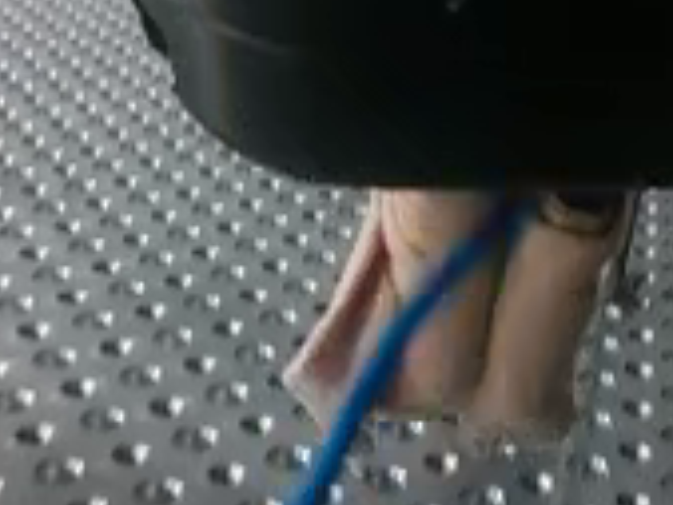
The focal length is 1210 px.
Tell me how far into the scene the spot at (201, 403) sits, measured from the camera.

10.4in

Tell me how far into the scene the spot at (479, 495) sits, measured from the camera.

9.6in

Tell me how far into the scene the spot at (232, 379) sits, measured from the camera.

10.8in

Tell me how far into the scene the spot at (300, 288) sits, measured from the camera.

12.8in

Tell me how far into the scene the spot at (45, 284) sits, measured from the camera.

12.2in

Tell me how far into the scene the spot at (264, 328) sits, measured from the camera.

11.8in

